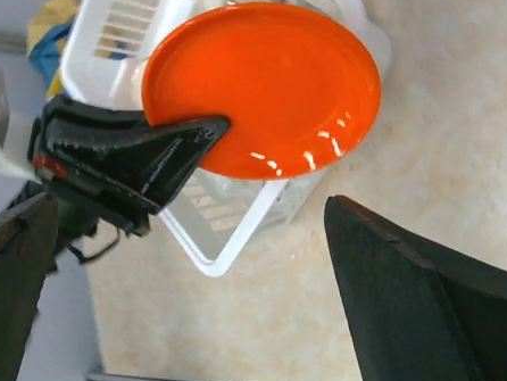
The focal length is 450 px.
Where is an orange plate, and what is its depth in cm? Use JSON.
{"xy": [280, 69], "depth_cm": 27.6}
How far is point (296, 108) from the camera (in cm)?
29.7
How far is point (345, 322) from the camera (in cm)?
51.3
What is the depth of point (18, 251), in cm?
11.6
